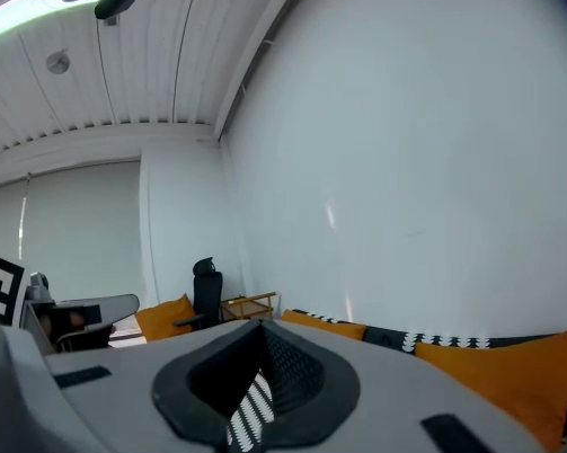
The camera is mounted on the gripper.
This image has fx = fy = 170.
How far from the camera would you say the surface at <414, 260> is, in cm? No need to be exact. 53
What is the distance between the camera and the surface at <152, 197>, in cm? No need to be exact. 146
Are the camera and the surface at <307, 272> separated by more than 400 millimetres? Yes.
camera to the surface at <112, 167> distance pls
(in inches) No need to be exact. 56
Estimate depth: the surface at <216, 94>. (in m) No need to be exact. 1.53
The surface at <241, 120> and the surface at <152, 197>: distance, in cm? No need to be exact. 123
